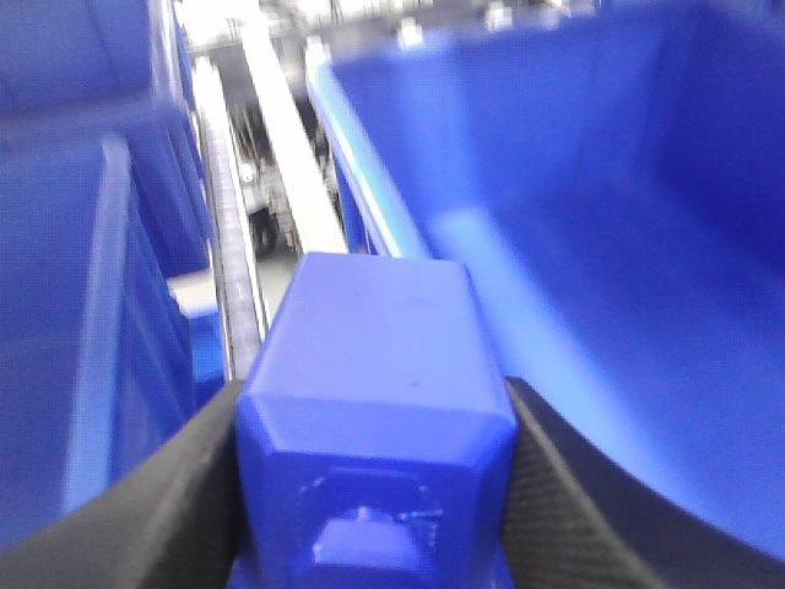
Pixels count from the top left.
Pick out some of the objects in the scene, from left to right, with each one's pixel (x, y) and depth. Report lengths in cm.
- blue plastic bin: [95, 361]; 28.2 cm
- blue plastic bin: [610, 187]; 59.7 cm

